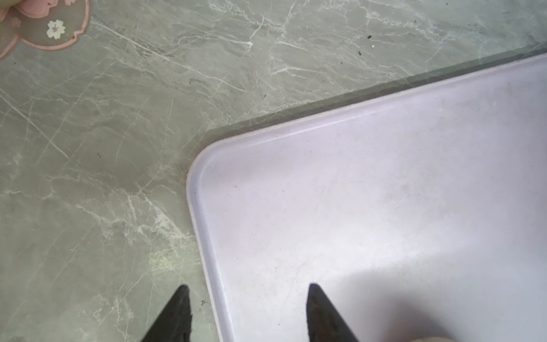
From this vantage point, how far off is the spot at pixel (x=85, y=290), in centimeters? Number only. 20.1
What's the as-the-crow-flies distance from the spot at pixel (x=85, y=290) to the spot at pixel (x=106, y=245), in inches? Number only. 1.5
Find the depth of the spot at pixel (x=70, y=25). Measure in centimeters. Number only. 18.7
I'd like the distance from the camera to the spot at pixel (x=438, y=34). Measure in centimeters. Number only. 22.1
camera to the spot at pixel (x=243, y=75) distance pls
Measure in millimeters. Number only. 205
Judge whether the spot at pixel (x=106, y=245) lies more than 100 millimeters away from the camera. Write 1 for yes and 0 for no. 1
